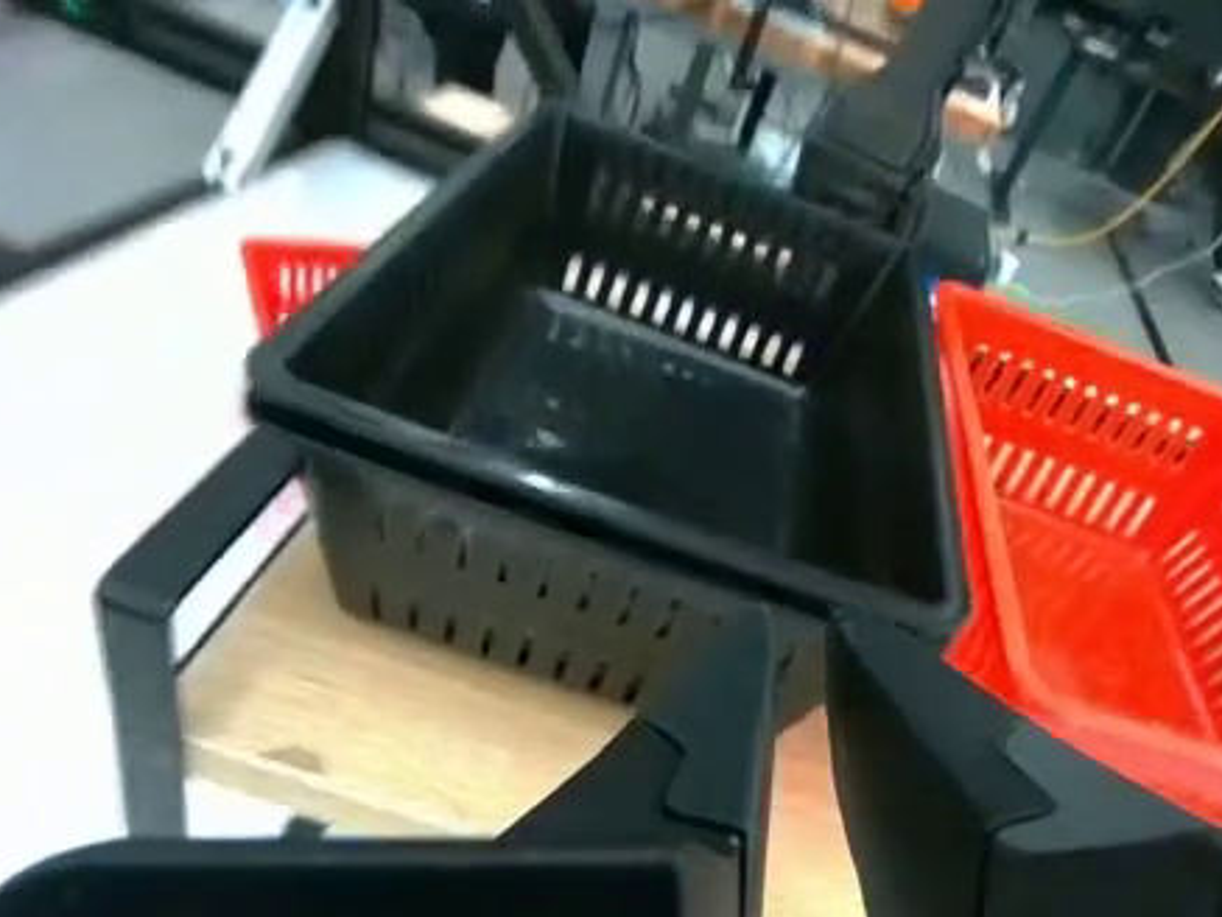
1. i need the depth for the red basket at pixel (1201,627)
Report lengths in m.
about 0.264 metres
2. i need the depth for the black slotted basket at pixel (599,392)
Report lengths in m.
about 0.255 metres
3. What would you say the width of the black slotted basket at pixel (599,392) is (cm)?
about 11.0 centimetres
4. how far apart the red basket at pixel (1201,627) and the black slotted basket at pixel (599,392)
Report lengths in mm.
about 182 millimetres
